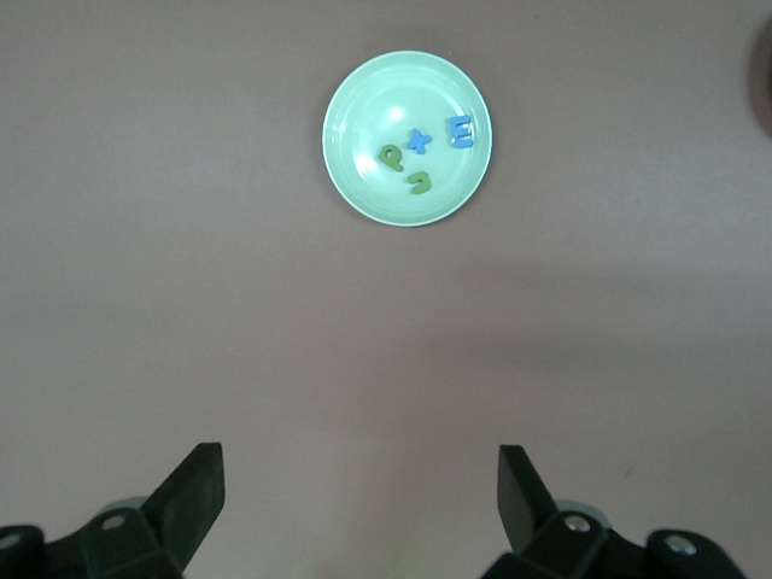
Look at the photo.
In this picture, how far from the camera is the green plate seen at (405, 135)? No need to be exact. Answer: 57 cm
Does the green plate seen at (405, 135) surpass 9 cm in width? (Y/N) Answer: Y
